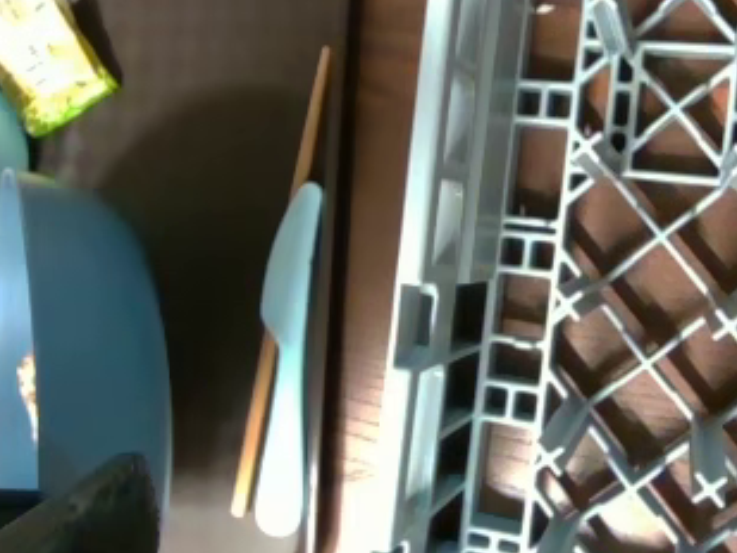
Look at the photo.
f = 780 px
Operator: Depth estimate for the spot at pixel (595, 230), please. In centimetres, please.
Robot: I'd say 33.6 centimetres.
Operator: Please compare the spot at pixel (690, 34) and the spot at pixel (330, 485) and say which is nearer to the camera.
Robot: I'd say the spot at pixel (690, 34).
Operator: Is the spot at pixel (626, 227) located more distant from the camera compared to the spot at pixel (113, 351)?
Robot: yes
Operator: The spot at pixel (673, 439) is how far from the camera? In centimetres, please.
Robot: It's about 32.7 centimetres away.
Operator: what is distance of the spot at pixel (704, 177) to the camera
In centimetres, please.
Robot: Looks like 30.5 centimetres.
Operator: Please give distance of the spot at pixel (113, 351) from the spot at pixel (626, 227). In centimetres, please.
Robot: Close to 21.1 centimetres.
